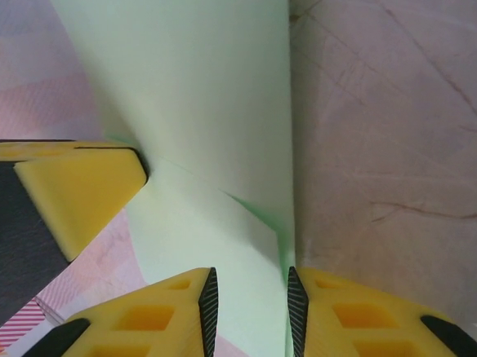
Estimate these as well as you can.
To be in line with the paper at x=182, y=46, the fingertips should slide 0.020 metres left.
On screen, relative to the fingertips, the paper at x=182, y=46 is higher.
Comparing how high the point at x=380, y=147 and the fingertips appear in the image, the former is higher.
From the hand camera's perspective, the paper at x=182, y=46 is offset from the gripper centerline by 0.062 metres up.
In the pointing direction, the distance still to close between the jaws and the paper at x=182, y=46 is 0.027 metres.
